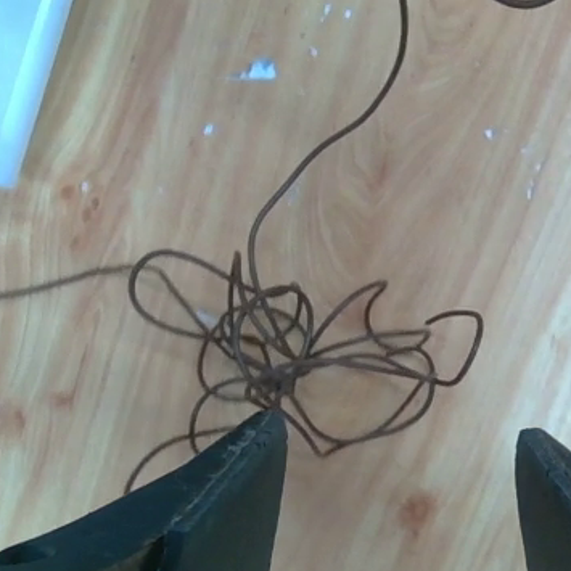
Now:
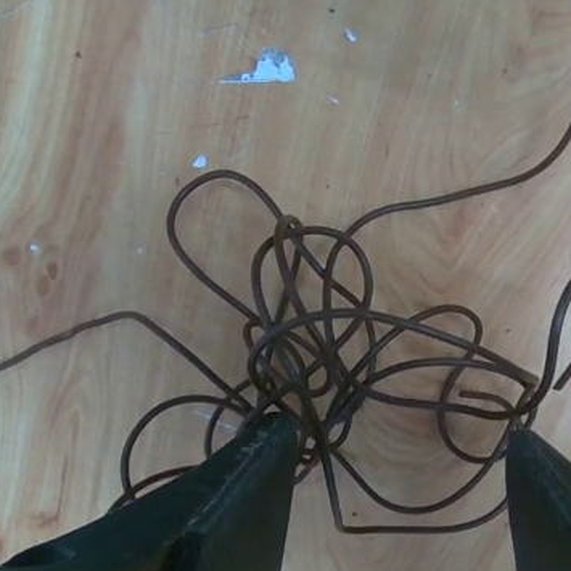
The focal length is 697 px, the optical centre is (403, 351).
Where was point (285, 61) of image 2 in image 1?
[270, 66]
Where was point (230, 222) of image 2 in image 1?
[225, 172]
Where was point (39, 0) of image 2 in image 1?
[111, 23]
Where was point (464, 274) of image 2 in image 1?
[384, 210]
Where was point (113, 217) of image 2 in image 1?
[144, 166]
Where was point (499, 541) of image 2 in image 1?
[411, 416]
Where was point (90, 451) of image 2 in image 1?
[106, 341]
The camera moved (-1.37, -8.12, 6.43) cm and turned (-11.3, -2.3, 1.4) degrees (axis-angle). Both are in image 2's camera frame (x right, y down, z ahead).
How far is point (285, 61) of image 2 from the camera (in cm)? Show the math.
Match in image 1: (270, 66)
Lens distortion: small
With the camera's turn undone = (270, 66) rotated by (11.3, 2.3, -1.4) degrees = (277, -104)
Shift in y = -104 - 61 = -165 px
Pixels from centre = -104 - 351 = -455 px
Depth = (focal length · move down - pixels from centre · move ahead) / shift = (697 · (-8.12) - (-455) · 6.43) / (-165) = (-5659.64 - (-2925.65)) / (-165) = -2733.99 / (-165) = 16.6 cm
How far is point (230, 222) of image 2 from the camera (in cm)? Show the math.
Match in image 1: (225, 172)
Lens distortion: small
With the camera's turn undone = (225, 172) rotated by (11.3, 2.3, -1.4) degrees = (236, 23)
Shift in y = 23 - 222 = -199 px
Pixels from centre = 23 - 351 = -328 px
Depth = (focal length · move down - pixels from centre · move ahead) / shift = (697 · (-8.12) - (-328) · 6.43) / (-199) = (-5659.64 - (-2109.04)) / (-199) = -3550.6 / (-199) = 17.8 cm
